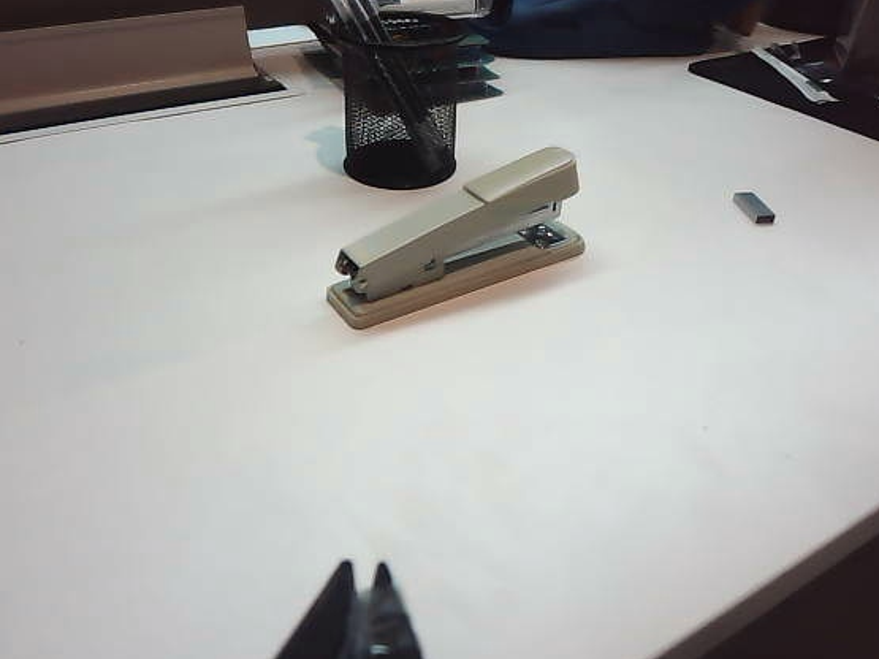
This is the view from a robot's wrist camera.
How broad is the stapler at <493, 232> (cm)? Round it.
Just about 5 centimeters.
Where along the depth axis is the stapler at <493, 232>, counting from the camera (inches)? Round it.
Close to 16 inches.
